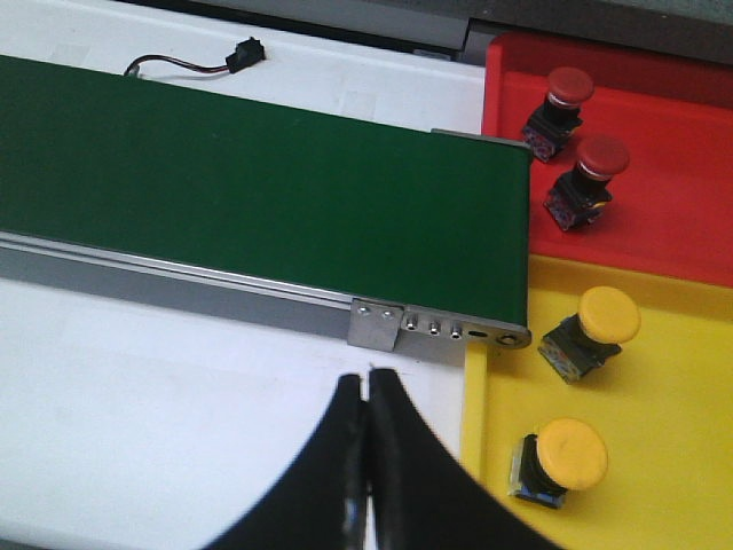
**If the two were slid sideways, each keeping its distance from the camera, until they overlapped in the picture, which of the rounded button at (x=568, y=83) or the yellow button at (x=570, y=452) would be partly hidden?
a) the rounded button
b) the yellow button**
a) the rounded button

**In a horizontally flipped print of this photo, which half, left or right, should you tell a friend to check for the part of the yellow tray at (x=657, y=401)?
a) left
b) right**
a) left

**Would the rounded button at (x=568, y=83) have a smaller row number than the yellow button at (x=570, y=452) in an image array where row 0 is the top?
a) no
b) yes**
b) yes

